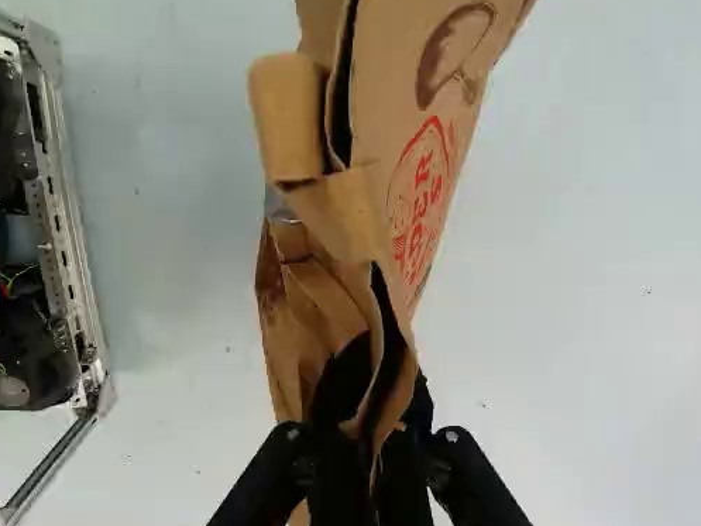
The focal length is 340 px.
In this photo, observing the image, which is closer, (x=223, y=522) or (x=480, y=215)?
(x=223, y=522)

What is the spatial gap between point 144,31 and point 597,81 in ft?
2.456

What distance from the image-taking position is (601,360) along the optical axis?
0.772 metres

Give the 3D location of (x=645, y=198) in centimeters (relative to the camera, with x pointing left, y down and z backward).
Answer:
(-62.3, -13.8, -68.1)

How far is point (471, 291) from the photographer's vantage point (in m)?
0.684

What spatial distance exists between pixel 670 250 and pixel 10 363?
4.069ft

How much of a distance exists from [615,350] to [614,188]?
15.80 inches

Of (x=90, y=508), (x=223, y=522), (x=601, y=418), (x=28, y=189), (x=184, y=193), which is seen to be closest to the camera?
(x=223, y=522)

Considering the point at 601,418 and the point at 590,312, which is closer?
the point at 590,312

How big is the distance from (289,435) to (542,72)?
718mm

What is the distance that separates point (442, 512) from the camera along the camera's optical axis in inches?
32.38

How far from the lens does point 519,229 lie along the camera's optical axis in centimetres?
66.4

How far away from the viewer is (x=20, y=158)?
0.457 m

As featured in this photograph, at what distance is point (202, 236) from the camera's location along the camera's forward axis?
0.599m

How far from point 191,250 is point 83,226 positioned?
163 mm

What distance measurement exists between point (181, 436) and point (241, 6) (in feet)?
2.533

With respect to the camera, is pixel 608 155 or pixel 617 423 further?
pixel 617 423

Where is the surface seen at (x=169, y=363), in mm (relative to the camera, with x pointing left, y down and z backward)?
(343, 192, -643)

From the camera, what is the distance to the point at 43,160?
0.471 meters

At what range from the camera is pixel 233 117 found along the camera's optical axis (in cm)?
56.4

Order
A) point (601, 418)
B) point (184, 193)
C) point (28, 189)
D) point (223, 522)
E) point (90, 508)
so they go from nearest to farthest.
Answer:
point (223, 522) → point (28, 189) → point (184, 193) → point (90, 508) → point (601, 418)

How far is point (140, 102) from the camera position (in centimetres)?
54.5

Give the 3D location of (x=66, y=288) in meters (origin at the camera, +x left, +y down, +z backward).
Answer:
(0.415, 0.039, -0.511)
